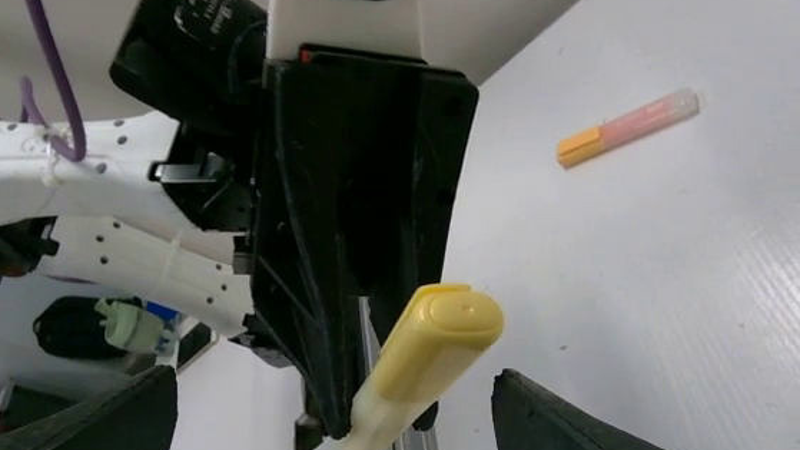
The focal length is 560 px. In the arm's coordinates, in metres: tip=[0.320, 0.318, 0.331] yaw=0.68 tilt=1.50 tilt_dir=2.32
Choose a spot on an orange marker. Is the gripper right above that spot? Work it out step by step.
Orange marker: at (677, 106)
Spot straight below the gripper: (385, 402)
Gap right in the image ~ 0.080 m
Gap up in the image ~ 0.322 m
Image right, in the arm's axes = (cos(yaw), sin(yaw)) = (cos(0.68), sin(0.68)) = (0.778, 0.629)
Image up, in the arm's axes = (-sin(yaw), cos(yaw)) = (-0.629, 0.778)
Move = gap right * image right + gap up * image up = 0.080 * (0.778, 0.629) + 0.322 * (-0.629, 0.778) = (-0.140, 0.301) m
Goal = tip + move = (0.320, 0.318) + (-0.140, 0.301) = (0.180, 0.619) m
Distance to move = sqrt((-0.140)**2 + 0.301**2) = 0.332 m
Lined up (within 0.02 m)? 0.332 >= 0.02, so no
